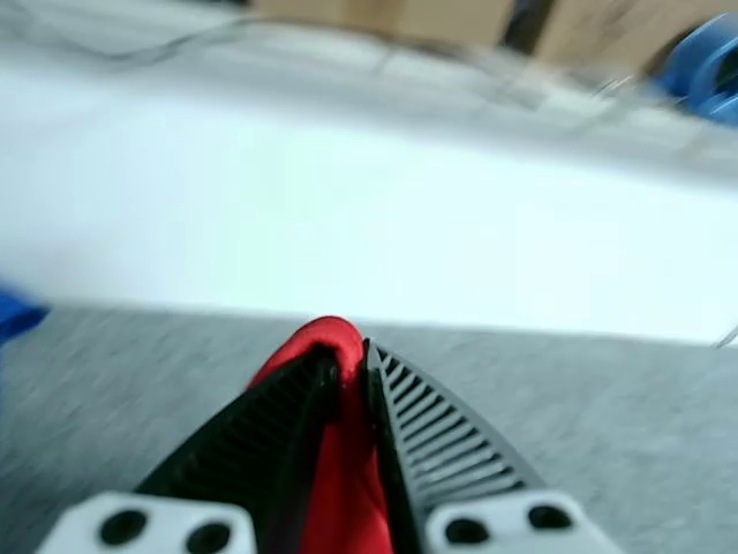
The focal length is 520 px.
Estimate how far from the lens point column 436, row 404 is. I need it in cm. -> 11 centimeters, roughly.
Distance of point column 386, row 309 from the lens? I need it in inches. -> The camera is 21 inches from point column 386, row 309.
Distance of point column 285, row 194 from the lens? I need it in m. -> It's about 0.43 meters away.
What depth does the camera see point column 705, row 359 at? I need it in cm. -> Roughly 62 centimeters.
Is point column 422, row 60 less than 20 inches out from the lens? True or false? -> true
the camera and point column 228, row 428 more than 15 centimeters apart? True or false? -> false
